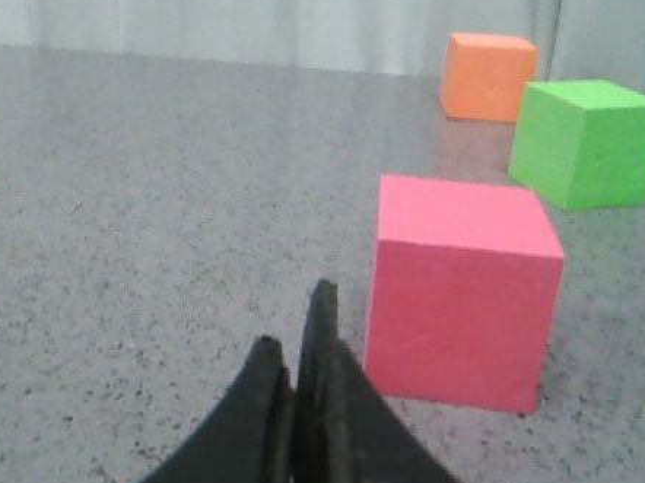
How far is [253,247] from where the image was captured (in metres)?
0.356

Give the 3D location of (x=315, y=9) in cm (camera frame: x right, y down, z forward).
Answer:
(-0.7, -23.6, 72.6)

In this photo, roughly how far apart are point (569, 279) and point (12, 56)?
1.917 ft

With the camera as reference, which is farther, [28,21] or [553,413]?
[28,21]

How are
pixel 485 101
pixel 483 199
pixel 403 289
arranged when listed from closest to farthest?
pixel 403 289 → pixel 483 199 → pixel 485 101

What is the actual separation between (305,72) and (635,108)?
0.382 meters

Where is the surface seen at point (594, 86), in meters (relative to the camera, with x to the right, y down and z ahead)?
(0.171, -0.098, 0.456)

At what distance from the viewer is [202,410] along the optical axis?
24.3 cm

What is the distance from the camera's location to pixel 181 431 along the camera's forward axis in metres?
0.233

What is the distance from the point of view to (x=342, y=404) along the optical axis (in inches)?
3.72

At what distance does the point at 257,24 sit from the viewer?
0.732m

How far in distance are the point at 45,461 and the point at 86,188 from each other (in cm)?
22.3

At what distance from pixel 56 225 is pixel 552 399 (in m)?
0.250

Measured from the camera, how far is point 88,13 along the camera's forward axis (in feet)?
2.393

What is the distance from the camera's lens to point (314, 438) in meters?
0.099

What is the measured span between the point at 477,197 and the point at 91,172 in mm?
257

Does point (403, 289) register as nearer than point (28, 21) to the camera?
Yes

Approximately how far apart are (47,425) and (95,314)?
2.66 inches

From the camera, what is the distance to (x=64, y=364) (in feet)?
0.854

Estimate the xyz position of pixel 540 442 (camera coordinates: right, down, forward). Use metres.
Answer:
(0.072, 0.067, 0.242)

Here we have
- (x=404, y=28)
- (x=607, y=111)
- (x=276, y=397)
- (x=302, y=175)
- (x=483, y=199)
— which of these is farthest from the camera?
(x=404, y=28)

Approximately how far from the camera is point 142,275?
32.4cm

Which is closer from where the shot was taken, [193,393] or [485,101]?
[193,393]
